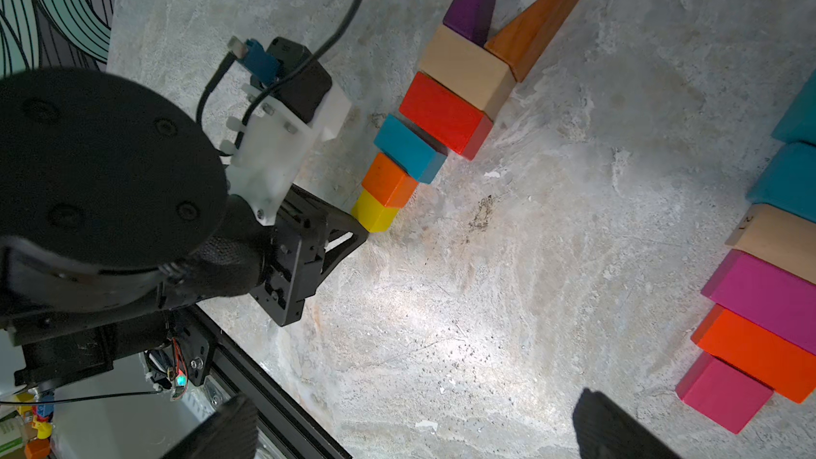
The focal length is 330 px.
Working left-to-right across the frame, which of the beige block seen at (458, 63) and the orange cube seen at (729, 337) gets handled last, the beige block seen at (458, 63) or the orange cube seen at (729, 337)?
the orange cube
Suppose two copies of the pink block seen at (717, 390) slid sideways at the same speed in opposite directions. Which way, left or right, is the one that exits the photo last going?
left
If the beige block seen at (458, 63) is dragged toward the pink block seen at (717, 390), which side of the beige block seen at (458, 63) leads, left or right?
right
